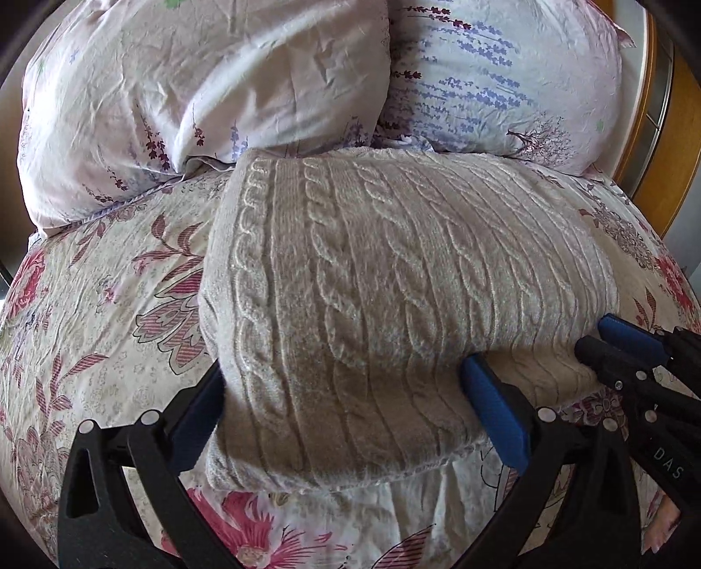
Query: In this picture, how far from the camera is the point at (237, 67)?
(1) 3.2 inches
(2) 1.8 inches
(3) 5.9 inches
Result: (3) 5.9 inches
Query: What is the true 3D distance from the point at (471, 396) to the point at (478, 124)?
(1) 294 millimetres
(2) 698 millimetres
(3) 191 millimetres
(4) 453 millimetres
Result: (1) 294 millimetres
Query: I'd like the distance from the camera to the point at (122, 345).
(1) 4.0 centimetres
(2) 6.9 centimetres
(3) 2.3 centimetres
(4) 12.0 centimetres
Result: (4) 12.0 centimetres
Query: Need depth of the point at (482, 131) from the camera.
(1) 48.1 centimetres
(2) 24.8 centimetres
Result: (2) 24.8 centimetres
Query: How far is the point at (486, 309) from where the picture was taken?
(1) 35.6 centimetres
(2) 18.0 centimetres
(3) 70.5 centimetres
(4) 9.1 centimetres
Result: (4) 9.1 centimetres
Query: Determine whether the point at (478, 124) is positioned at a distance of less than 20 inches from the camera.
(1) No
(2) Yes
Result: (2) Yes
